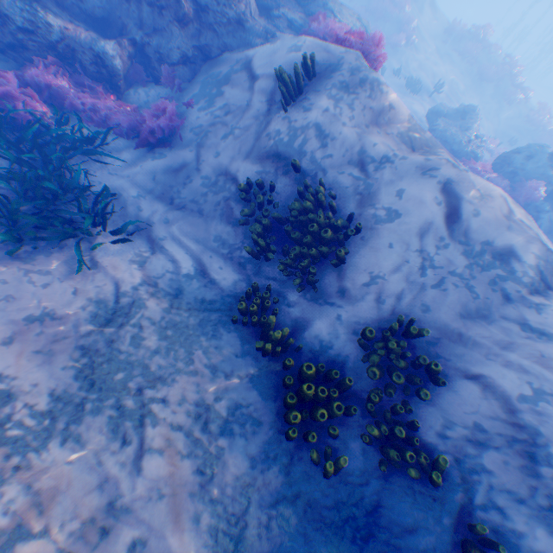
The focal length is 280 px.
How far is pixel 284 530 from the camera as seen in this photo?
136 inches

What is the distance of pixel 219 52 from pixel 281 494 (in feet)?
34.0

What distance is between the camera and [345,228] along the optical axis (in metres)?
5.53

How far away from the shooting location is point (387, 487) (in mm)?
3771

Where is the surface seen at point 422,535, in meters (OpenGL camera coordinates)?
(1.82, -3.22, -3.44)

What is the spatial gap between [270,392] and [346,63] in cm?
693

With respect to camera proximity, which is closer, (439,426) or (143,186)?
(439,426)

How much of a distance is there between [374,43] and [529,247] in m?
5.90

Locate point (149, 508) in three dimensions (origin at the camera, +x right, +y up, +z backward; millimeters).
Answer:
(-1457, -2652, -3160)

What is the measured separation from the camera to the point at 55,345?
4203mm

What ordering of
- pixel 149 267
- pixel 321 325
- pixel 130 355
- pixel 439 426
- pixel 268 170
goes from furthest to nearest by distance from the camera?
pixel 268 170
pixel 149 267
pixel 321 325
pixel 130 355
pixel 439 426

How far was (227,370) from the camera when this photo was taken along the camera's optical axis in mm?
4582

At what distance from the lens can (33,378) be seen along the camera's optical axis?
3.81 meters

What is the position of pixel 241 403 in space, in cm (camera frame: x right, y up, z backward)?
(-54, -196, -428)

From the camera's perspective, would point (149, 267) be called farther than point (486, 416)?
Yes

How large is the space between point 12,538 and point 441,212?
724 centimetres

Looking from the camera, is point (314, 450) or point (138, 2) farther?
point (138, 2)

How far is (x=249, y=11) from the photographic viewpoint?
25.4 ft

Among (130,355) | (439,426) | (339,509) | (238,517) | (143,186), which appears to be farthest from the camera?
(143,186)

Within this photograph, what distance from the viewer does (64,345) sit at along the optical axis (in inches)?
167

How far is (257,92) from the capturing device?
6660 mm

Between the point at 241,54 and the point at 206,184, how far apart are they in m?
3.95

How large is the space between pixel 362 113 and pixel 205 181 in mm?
3833
